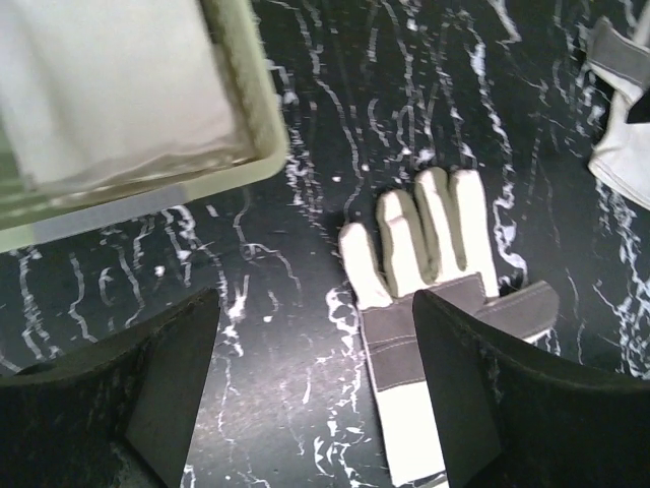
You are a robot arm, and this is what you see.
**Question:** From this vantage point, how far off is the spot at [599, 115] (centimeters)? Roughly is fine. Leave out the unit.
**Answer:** 38

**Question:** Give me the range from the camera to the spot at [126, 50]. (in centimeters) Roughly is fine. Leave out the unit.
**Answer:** 25

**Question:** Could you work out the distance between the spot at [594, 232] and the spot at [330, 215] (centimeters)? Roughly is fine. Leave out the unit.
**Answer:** 27

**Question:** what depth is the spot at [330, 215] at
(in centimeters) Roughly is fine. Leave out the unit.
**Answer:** 33

